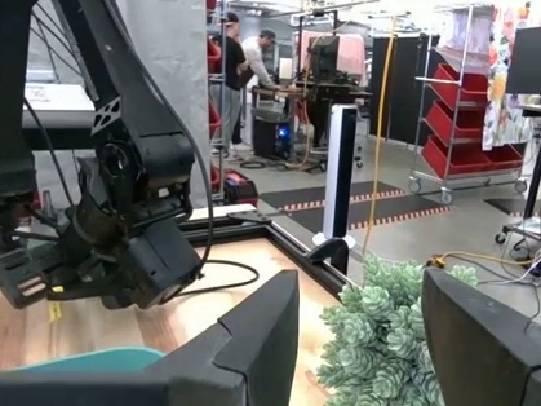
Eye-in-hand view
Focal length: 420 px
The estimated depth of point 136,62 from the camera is 0.39 meters.
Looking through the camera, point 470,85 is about 3.54 meters away.
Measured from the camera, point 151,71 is 2.16 meters away.
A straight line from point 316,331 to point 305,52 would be 5.12 meters long.
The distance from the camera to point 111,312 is 0.48 meters.
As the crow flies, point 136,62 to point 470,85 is 3.78 meters.
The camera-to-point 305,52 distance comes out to 5.15 meters.
